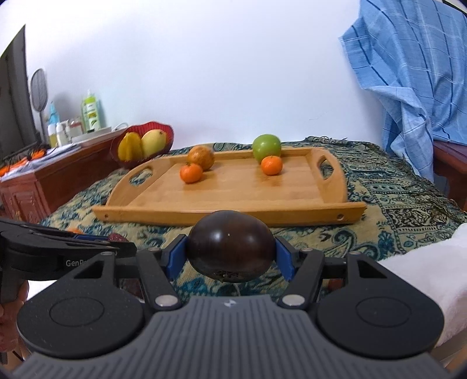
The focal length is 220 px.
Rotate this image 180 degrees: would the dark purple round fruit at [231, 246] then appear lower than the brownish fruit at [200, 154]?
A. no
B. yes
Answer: A
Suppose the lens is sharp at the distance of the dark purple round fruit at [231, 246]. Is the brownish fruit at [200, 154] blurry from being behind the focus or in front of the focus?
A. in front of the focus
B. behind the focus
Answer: B
